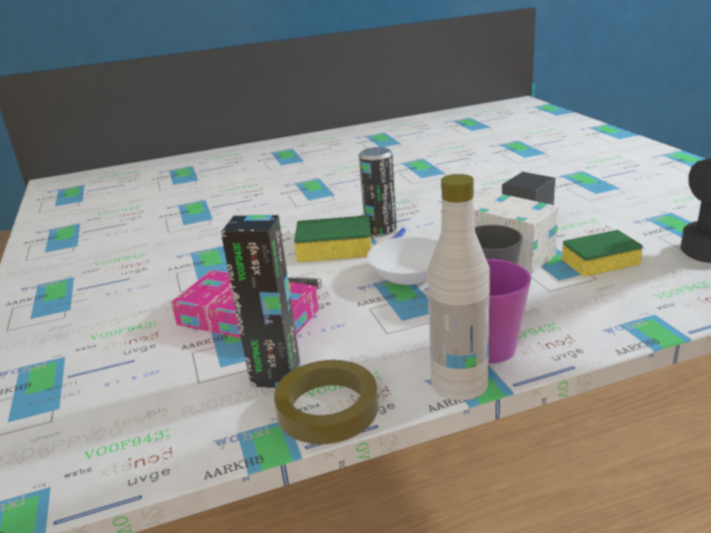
Query: Depth to the bottle seen at (459, 298), please. Use cm.
Result: 61.6 cm
Query: Find the depth of the sponge seen at (332, 238). Use cm.
Result: 96.3 cm
Query: In this picture, how far from the camera is the box seen at (261, 297) (cm)?
Result: 66.2 cm
Query: Is the camera more than 230 cm away from the bowl seen at (402, 259)?
Result: no
